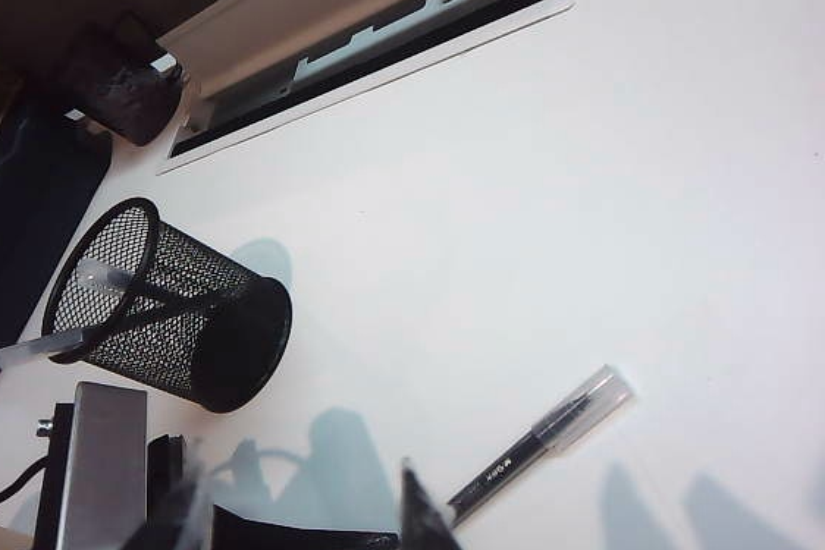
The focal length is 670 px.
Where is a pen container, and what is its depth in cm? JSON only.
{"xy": [184, 321], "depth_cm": 33.8}
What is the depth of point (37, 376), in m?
0.557
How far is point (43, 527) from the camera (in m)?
0.164
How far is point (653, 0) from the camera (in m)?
0.317
